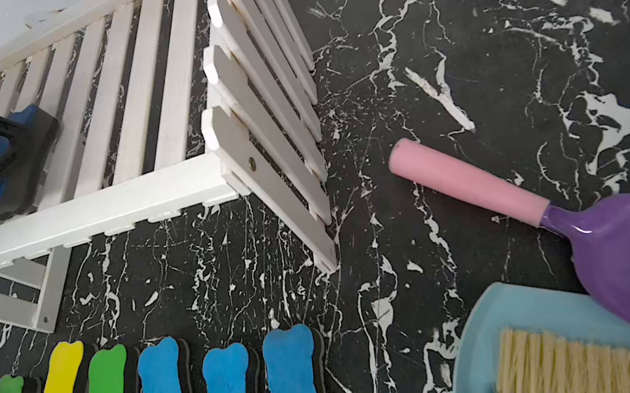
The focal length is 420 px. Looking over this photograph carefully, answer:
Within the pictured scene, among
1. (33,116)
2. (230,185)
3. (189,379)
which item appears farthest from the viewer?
(189,379)

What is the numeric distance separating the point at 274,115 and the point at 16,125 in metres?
0.17

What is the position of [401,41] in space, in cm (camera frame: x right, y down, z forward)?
(7.5, -12.8, 37.3)

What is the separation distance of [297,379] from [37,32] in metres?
0.35

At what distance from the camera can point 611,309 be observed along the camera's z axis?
0.773ft

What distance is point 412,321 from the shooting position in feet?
0.91

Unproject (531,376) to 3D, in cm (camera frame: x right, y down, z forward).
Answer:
(11.5, 9.1, 23.6)

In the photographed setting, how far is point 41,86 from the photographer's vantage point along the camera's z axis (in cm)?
32.9

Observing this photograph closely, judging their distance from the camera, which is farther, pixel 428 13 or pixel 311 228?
pixel 428 13

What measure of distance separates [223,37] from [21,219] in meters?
0.16

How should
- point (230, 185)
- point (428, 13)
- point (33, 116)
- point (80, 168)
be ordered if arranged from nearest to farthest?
point (230, 185), point (80, 168), point (33, 116), point (428, 13)

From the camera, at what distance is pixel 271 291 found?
32.3 centimetres

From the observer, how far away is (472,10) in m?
0.36

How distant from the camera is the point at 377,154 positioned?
0.34m

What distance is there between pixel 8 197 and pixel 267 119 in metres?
0.17

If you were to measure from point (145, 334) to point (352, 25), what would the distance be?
325 millimetres

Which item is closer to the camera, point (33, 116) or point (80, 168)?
point (80, 168)

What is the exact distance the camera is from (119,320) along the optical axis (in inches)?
14.42

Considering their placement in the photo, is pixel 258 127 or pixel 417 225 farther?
pixel 417 225

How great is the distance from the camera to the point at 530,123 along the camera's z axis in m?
0.30

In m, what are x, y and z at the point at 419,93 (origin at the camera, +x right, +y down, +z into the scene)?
(0.083, -0.078, 0.344)

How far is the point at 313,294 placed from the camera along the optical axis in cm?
30.9

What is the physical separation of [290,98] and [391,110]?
0.287 feet
